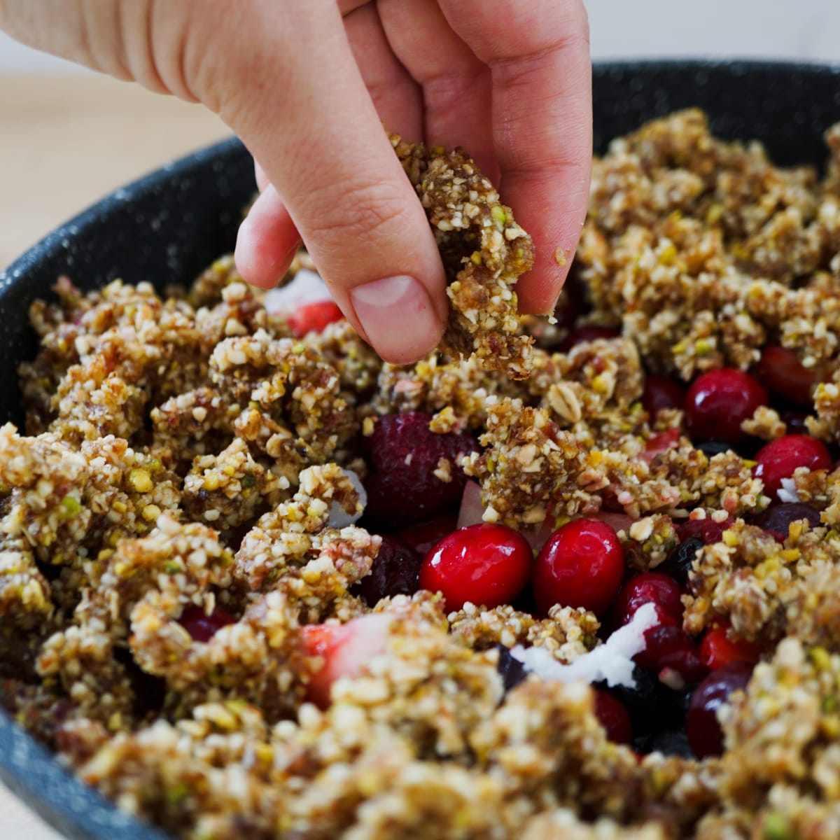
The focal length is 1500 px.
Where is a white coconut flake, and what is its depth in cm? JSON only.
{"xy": [598, 659], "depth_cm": 22.8}
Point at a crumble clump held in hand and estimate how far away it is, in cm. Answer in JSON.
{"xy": [474, 257], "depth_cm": 23.9}
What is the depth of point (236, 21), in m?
0.204
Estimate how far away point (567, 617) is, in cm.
23.6
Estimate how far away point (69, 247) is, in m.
0.288
